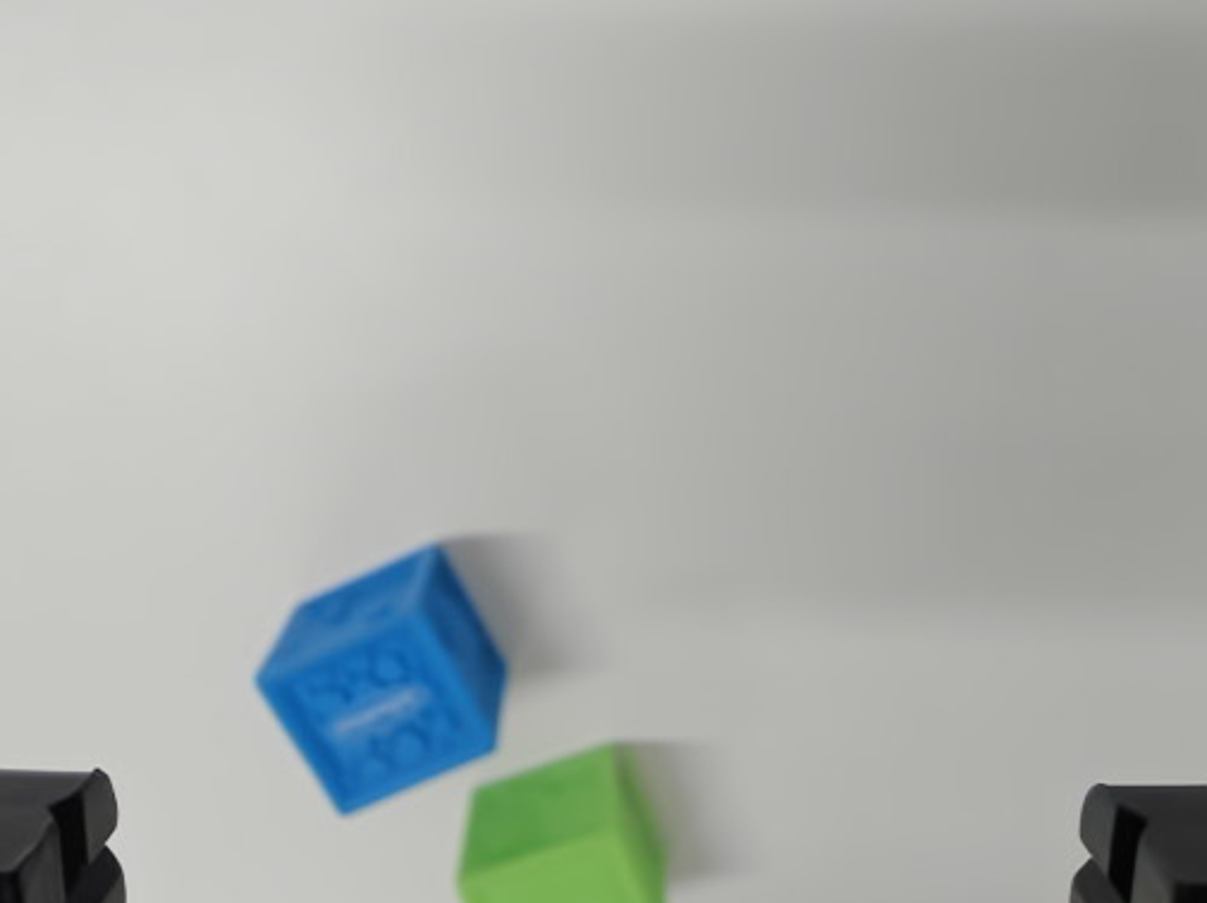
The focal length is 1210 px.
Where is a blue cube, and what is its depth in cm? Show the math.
Position in the image: (383, 672)
Edges: (286, 727), (488, 635)
Size in the image = sqrt((488 - 286)^2 + (727 - 635)^2) = 222 px
Physical size: about 6.9 cm
Distance = focal length * physical size / size in the image = 1210 * 6.9 / 222 = 37.6 cm
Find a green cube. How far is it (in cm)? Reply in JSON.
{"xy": [565, 856], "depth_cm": 37.8}
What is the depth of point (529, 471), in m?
0.391
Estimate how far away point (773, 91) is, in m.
0.355
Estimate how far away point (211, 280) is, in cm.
37.0
